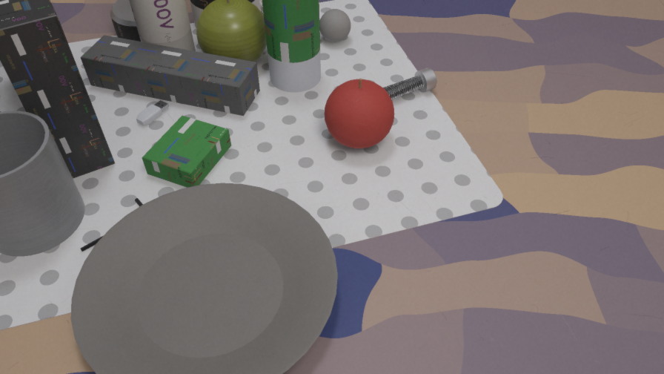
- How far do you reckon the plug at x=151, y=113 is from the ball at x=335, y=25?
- 24.3 centimetres
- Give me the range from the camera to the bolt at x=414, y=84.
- 63.9 centimetres
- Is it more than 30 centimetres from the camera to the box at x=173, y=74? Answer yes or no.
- Yes
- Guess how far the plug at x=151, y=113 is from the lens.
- 61.9 centimetres
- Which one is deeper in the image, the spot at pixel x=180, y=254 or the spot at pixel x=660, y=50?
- The spot at pixel x=660, y=50
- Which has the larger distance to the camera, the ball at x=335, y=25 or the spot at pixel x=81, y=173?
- The ball at x=335, y=25
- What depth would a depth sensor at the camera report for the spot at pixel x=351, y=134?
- 55.4 centimetres
